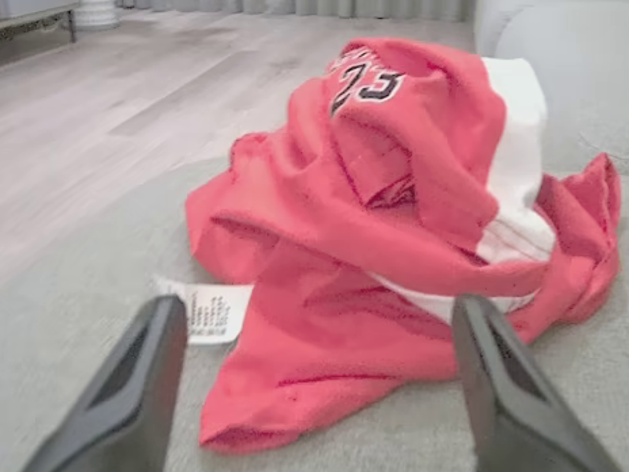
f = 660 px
how far away is the spot at column 319, row 8 from the camera in this shot 3712 millimeters.
Tell me if the spot at column 61, row 103 is farther away than the spot at column 99, row 148. Yes.
distance the spot at column 99, row 148 and the spot at column 61, row 103 469 millimeters.
What distance separates the spot at column 302, row 364 from the camera? 247 millimeters.
Which is closer: the spot at column 41, row 297, the spot at column 182, row 231? The spot at column 41, row 297.
